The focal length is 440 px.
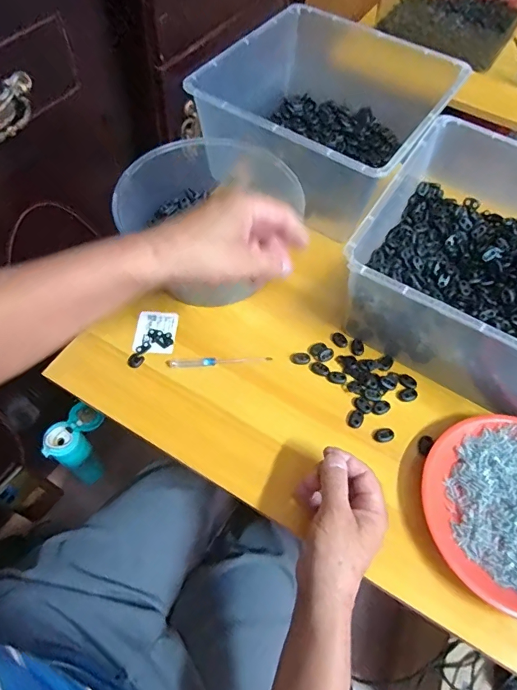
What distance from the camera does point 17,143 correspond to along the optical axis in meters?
0.462

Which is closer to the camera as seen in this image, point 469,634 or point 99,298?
point 99,298

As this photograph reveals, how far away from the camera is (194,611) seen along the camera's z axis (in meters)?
0.518

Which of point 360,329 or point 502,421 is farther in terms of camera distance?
point 360,329

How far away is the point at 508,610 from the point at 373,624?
352 mm

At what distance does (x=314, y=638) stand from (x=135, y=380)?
0.319 m

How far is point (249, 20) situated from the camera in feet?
2.080

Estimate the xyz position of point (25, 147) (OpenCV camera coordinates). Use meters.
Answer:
(-0.254, -0.214, 0.474)

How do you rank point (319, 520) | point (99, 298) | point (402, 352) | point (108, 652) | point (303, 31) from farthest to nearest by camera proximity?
point (303, 31)
point (402, 352)
point (108, 652)
point (319, 520)
point (99, 298)

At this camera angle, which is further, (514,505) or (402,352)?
(402,352)

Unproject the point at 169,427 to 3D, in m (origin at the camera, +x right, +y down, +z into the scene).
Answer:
(-0.103, 0.095, 0.501)

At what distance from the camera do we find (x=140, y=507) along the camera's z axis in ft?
1.766

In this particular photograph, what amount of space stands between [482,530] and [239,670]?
296 millimetres

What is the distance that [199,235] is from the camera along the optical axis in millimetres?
329

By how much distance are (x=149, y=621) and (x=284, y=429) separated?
0.832 ft

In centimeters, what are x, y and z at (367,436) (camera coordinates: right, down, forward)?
(12.3, 10.4, 49.8)

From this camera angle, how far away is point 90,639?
16.96 inches

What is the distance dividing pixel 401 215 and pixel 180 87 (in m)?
0.345

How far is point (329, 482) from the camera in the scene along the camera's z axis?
15.65 inches

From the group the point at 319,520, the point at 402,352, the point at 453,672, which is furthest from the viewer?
the point at 453,672

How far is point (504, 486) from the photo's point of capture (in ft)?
1.525

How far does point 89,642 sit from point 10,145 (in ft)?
1.695

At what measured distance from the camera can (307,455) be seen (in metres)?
0.483
